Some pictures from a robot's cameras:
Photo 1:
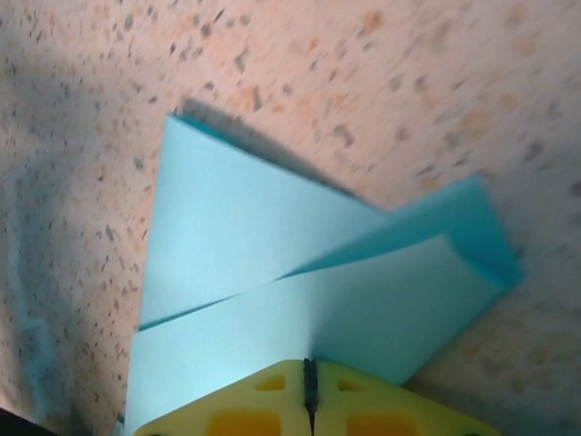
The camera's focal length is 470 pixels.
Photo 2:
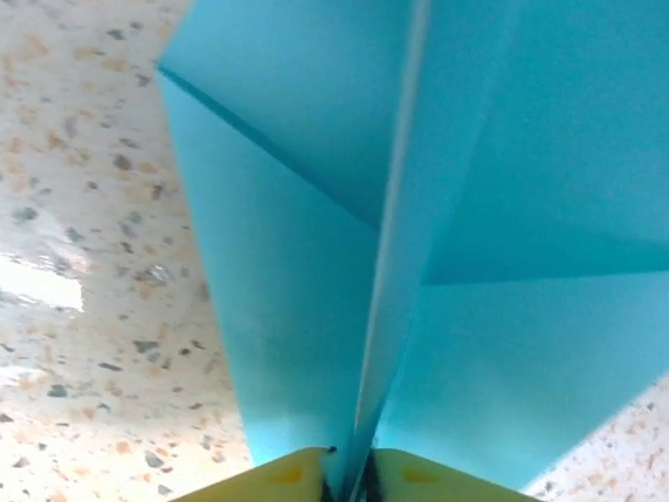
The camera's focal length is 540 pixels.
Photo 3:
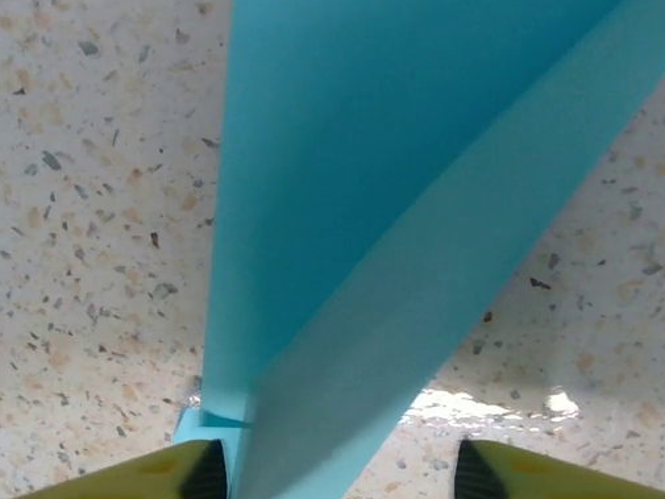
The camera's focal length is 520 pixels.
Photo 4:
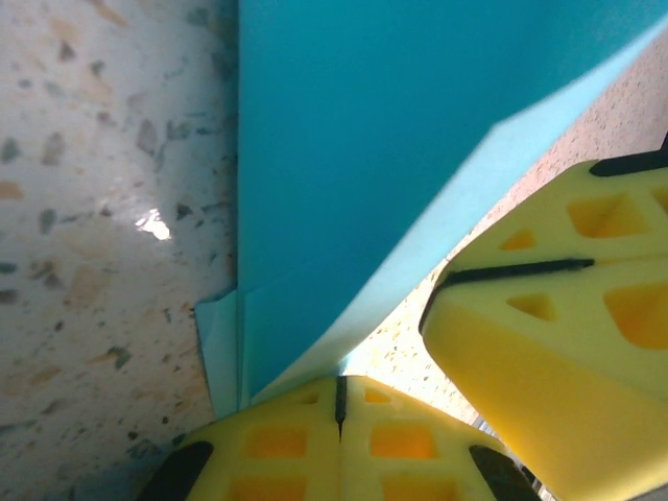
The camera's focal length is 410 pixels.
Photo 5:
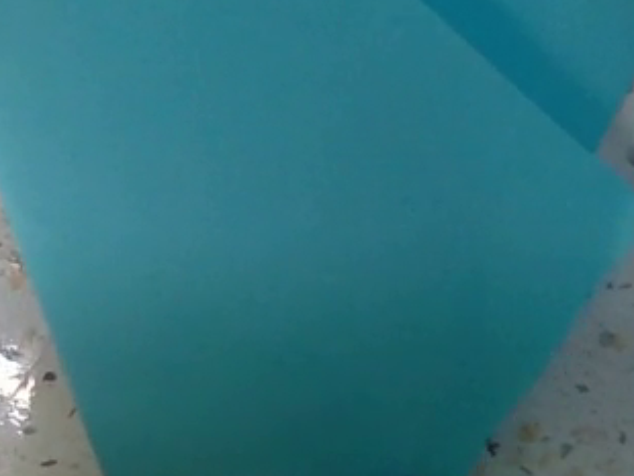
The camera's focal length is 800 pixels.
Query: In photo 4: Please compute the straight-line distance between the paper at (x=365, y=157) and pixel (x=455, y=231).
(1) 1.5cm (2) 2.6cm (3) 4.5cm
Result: (1) 1.5cm
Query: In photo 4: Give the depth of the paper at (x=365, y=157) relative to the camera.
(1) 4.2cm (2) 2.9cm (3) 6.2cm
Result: (1) 4.2cm
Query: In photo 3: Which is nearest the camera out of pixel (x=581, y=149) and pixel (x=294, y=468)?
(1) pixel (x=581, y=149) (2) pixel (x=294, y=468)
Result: (1) pixel (x=581, y=149)
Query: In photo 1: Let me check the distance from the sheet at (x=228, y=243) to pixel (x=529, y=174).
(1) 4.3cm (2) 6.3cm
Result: (2) 6.3cm
